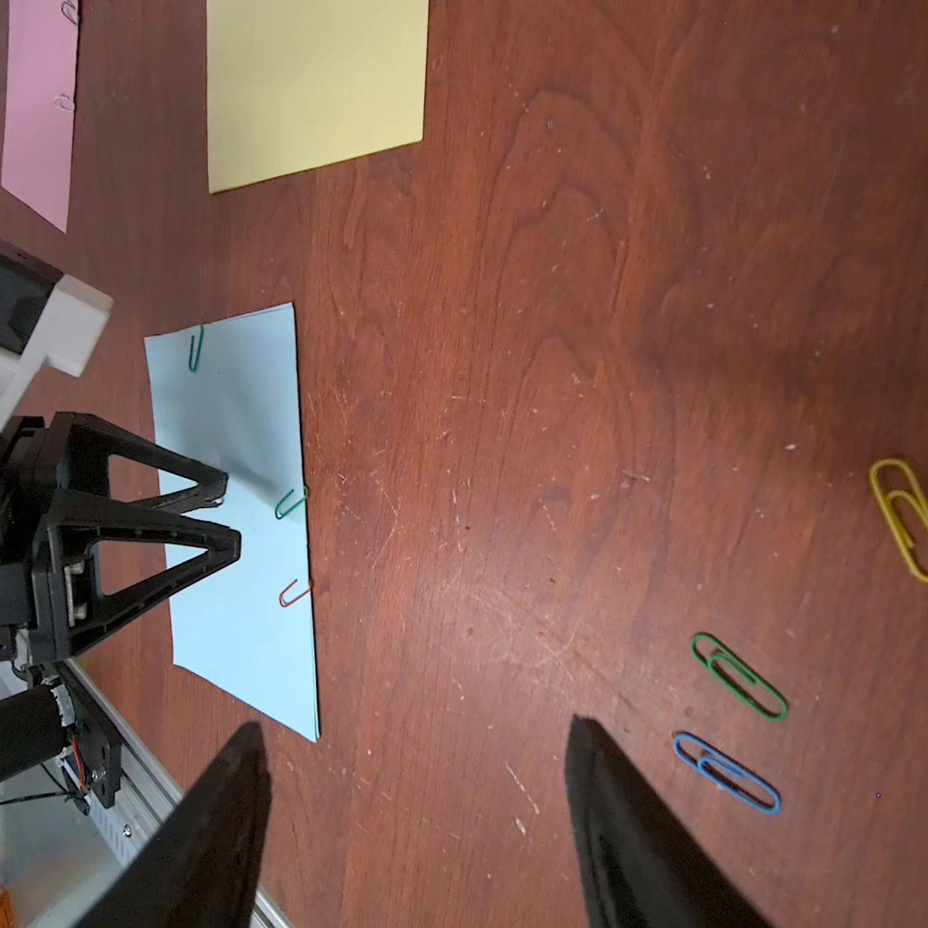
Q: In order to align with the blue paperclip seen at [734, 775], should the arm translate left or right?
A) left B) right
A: B)
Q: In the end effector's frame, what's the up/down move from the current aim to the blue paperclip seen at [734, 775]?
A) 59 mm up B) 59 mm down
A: B)
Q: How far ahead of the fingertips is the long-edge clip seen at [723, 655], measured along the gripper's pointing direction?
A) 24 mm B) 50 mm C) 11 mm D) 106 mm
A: B)
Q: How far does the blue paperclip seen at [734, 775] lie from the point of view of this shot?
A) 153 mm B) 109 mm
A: A)
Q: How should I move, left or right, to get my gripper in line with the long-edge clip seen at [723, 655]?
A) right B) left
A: A)
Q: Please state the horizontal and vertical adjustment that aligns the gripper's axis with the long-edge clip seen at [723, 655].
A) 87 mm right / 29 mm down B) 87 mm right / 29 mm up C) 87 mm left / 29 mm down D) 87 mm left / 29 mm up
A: A)
